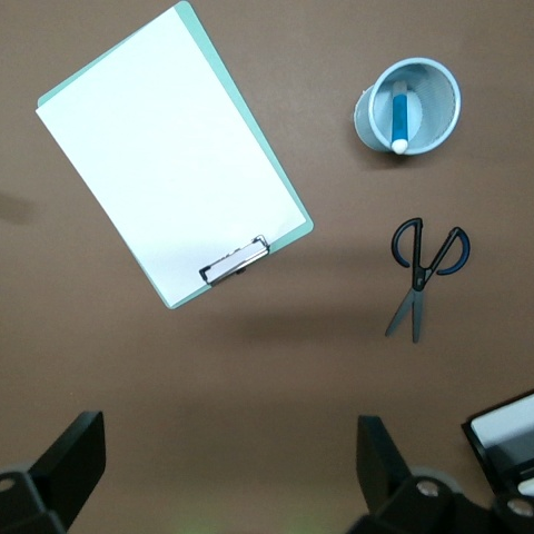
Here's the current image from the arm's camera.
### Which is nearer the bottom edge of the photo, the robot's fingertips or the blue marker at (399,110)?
the robot's fingertips

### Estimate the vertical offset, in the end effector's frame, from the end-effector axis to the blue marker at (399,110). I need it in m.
0.191 m up

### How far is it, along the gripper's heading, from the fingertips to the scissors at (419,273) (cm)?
about 38.9 cm

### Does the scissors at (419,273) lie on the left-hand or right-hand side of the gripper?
right

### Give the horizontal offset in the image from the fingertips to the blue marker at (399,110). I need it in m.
0.158 m to the right

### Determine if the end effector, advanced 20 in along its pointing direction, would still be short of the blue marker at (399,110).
no

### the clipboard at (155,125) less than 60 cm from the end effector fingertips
yes

